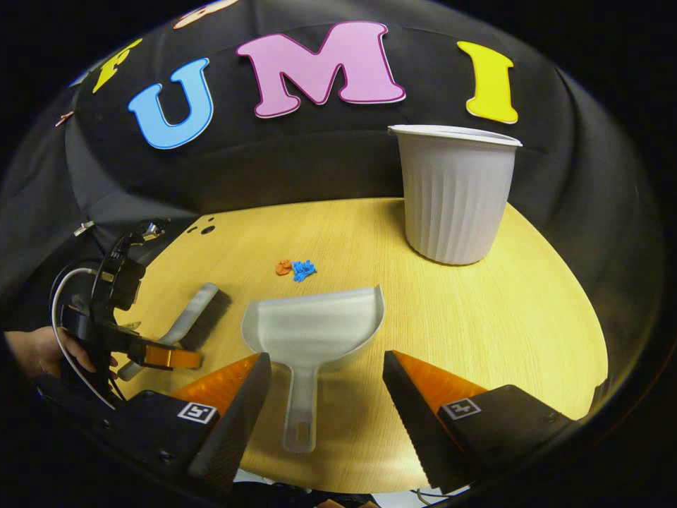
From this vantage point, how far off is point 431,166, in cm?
27.2

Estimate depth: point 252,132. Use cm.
47.3

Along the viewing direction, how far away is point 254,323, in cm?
30.3

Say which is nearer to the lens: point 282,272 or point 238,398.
point 238,398

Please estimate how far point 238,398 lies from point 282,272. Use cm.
33.4

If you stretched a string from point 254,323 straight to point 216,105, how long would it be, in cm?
59.9

